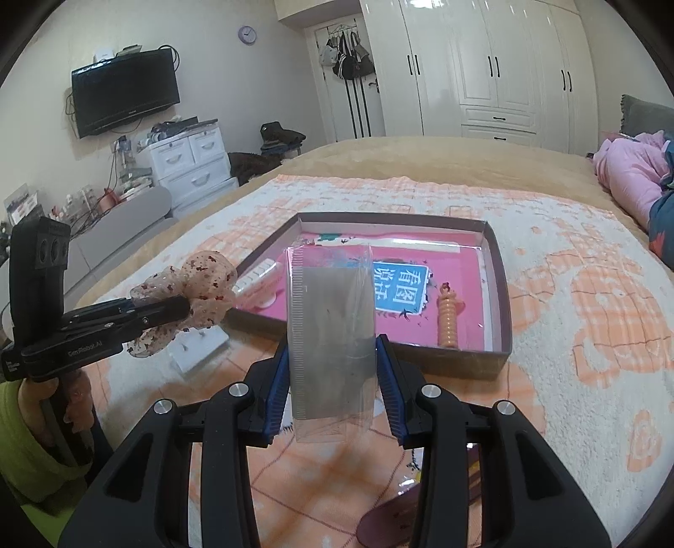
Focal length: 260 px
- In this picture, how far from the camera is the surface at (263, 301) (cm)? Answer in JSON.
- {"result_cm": 30.0}
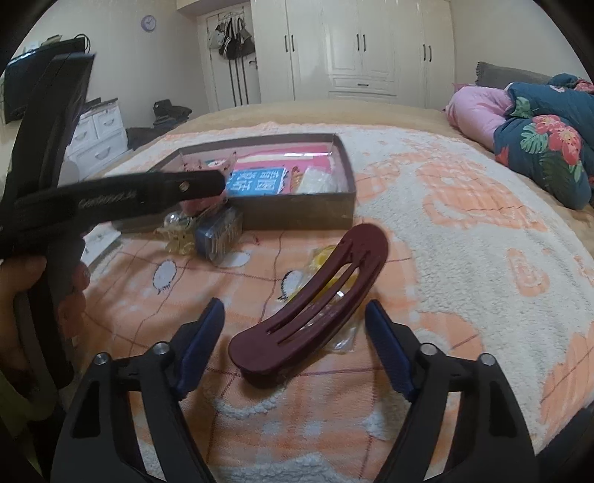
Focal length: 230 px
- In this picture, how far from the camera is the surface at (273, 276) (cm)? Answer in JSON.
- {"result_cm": 16.9}
